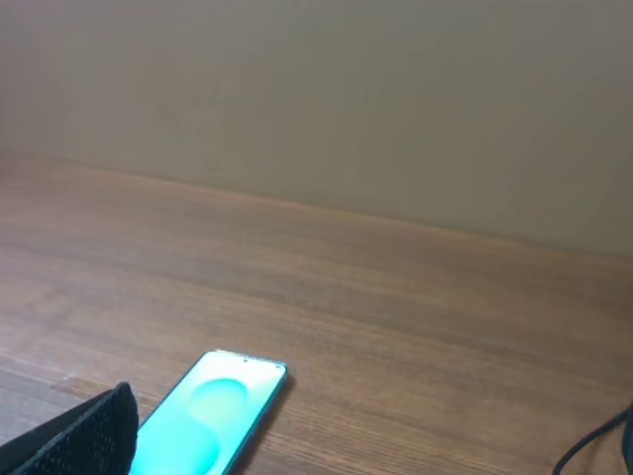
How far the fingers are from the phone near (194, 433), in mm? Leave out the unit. 259
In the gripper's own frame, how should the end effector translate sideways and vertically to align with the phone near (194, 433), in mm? 116 to the left; 171 down
